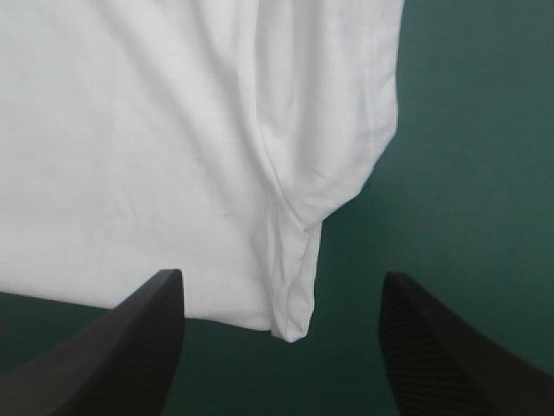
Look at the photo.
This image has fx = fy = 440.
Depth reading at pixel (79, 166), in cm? 25.6 cm.
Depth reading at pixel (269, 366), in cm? 26.7 cm.
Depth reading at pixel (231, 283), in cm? 25.8 cm.
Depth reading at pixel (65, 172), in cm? 25.7 cm.
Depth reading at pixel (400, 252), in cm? 24.8 cm.
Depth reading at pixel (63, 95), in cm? 25.2 cm.
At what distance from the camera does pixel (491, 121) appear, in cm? 23.2 cm.
